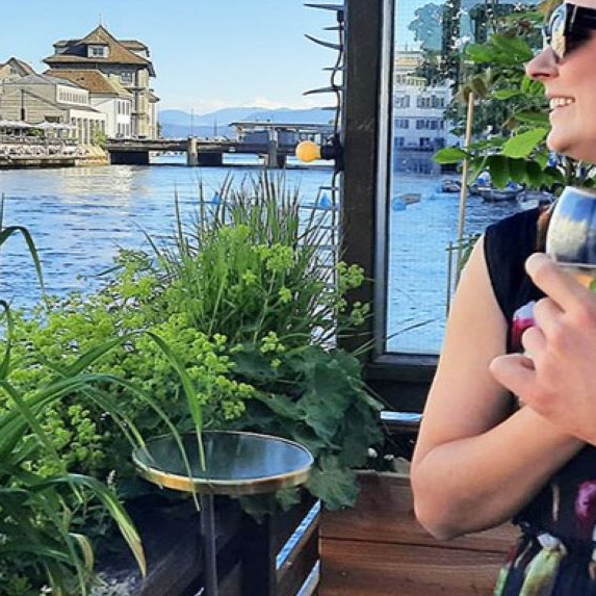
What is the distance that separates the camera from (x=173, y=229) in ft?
8.10

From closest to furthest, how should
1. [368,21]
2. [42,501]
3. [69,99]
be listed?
[42,501]
[368,21]
[69,99]

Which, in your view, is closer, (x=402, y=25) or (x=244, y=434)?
(x=244, y=434)

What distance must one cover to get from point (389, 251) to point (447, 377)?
171 centimetres

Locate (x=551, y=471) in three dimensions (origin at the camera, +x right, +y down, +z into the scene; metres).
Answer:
(0.26, 0.18, 1.01)

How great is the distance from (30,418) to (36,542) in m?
0.16

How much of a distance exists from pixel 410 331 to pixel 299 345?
586 mm

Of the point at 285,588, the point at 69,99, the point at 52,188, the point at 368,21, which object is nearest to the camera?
the point at 285,588

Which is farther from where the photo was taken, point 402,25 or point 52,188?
point 52,188

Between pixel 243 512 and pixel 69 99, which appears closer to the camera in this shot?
pixel 243 512

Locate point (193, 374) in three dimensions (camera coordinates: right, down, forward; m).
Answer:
(-0.17, 0.13, 1.64)

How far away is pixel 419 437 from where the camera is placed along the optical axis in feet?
3.71

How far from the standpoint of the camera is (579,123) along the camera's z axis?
3.77ft

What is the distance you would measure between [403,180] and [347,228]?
209 millimetres

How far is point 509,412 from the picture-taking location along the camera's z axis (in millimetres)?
1108

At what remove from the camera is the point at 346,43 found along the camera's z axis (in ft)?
8.83

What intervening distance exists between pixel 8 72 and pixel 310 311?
16.4 feet

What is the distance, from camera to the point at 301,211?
8.70 feet

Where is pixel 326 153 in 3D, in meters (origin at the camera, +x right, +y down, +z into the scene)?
(0.08, -0.40, 2.76)

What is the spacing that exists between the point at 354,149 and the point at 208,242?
23.2 inches

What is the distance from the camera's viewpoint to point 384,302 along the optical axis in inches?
110

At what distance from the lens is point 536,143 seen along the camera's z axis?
225 centimetres

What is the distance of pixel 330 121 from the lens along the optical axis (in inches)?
110
